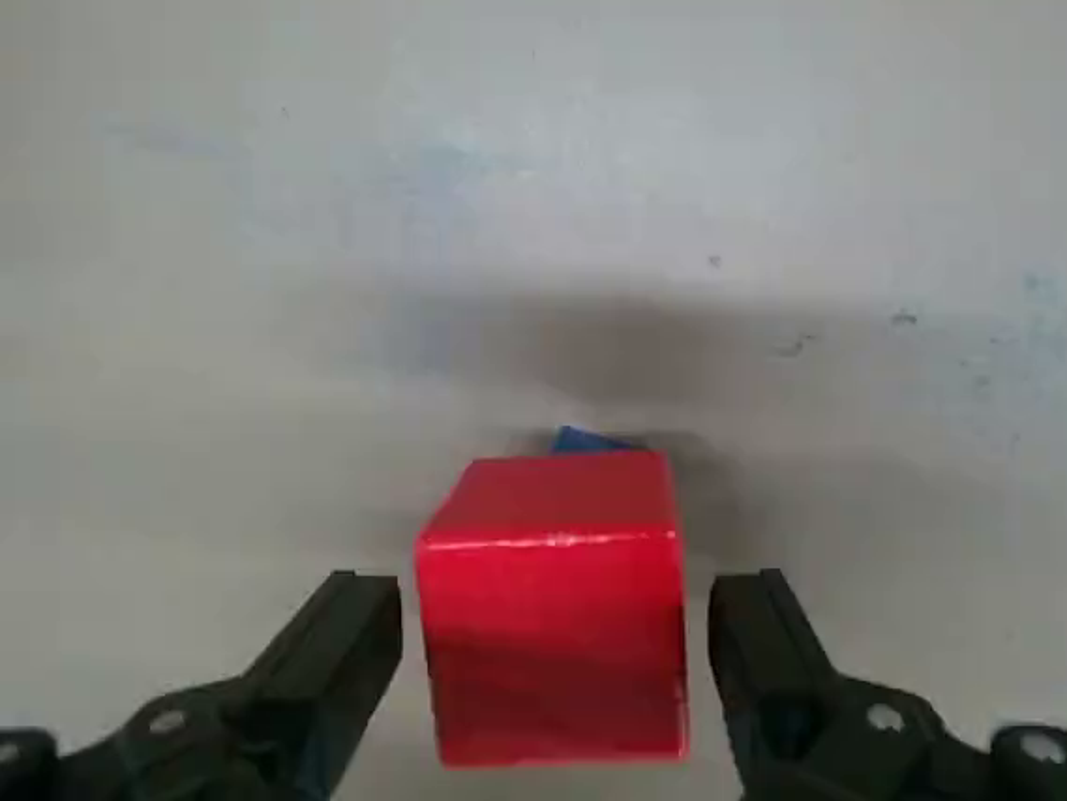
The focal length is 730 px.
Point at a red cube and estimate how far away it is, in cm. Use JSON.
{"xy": [548, 556], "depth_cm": 12.8}
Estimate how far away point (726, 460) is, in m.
0.235
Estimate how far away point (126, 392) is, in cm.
24.0
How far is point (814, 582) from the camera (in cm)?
24.0
